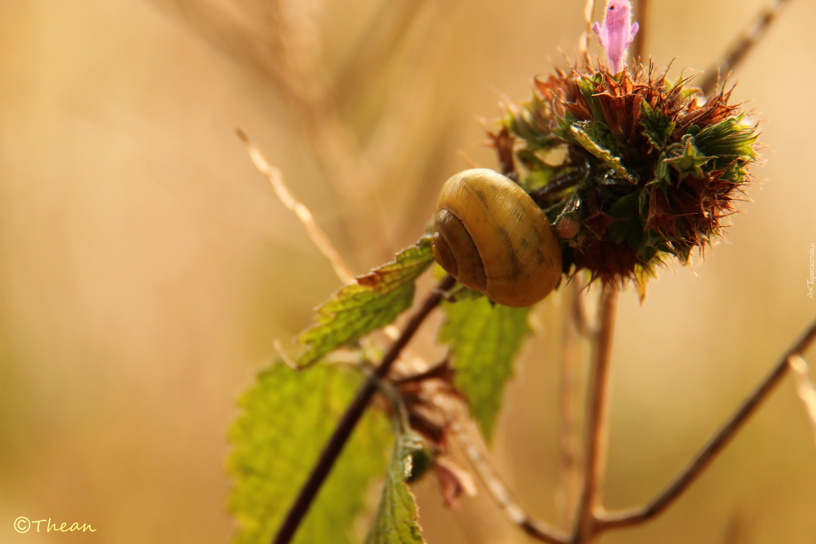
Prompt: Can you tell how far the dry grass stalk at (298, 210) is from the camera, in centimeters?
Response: 10.3 centimeters

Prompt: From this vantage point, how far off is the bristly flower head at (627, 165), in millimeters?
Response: 80 millimeters

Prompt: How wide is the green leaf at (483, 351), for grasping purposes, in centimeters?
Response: 1.2 centimeters

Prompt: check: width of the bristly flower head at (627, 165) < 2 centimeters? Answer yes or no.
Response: no

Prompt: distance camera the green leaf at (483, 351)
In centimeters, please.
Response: 11.1 centimeters

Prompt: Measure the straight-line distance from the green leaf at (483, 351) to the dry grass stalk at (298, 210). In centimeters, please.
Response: 3.5 centimeters

